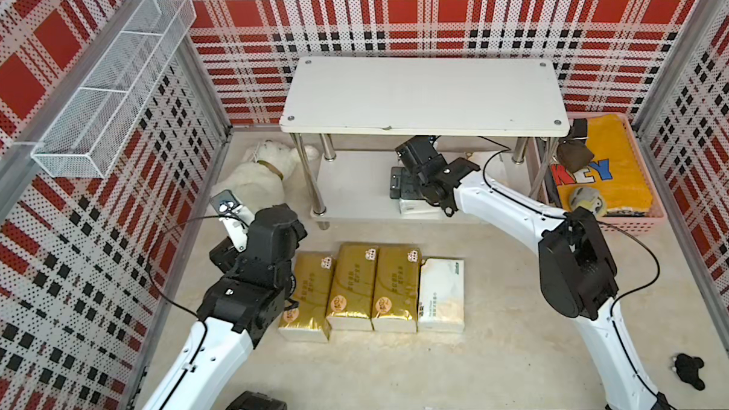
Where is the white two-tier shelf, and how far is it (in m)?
(498, 128), 0.751 m
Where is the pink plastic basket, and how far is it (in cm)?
(602, 166), 105.0 cm
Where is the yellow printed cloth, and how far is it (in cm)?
(616, 169), 104.1 cm
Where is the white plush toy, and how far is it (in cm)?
(259, 183), 99.4 cm
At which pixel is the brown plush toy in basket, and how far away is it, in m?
(573, 153), 1.047 m
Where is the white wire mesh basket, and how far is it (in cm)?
(87, 138), 69.8 cm
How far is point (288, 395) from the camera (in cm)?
81.2
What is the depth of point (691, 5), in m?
0.998
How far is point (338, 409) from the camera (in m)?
0.790
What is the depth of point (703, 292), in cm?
94.7
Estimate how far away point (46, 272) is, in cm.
67.8
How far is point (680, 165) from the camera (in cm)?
111.4
